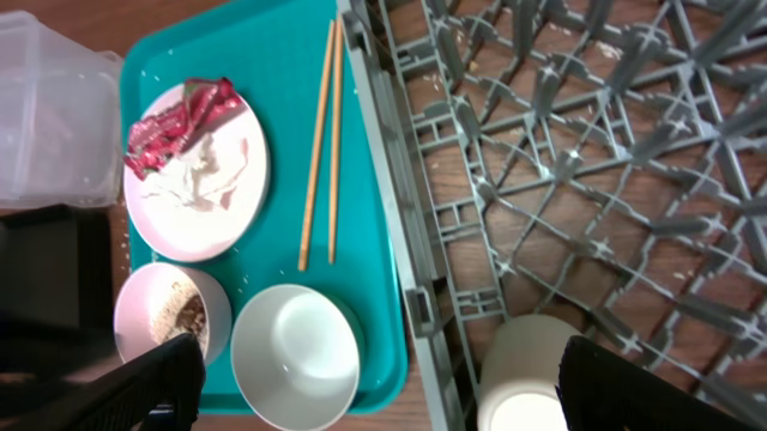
Q: how far do I still have to push forward to be even with the bowl @ (x=296, y=335)
A: 20.7 cm
Q: how far do I still have to push forward to be even with the teal tray @ (x=252, y=42)
A: 37.0 cm
Q: how far do I still have to push forward to be even with the red wrapper @ (x=161, y=133)
A: 31.7 cm
Q: how far do I still have to push forward to be even with the grey dish rack @ (x=669, y=58)
A: 21.8 cm
